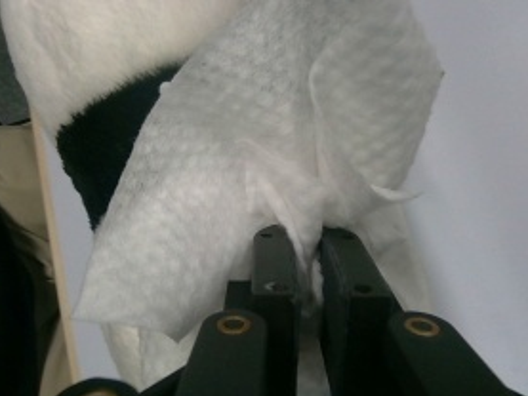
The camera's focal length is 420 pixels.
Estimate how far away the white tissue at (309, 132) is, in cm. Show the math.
True size ≈ 9.5 cm
Edges: (94, 250), (436, 63)
Size in pixels = √((436 - 94)² + (250 - 63)²) = 390 px
Depth = focal length · true size / size in pixels = 420 · 9.5 / 390 = 10.2 cm
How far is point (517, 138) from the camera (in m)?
0.247
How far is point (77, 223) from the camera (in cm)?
24.3
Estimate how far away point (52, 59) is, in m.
0.154
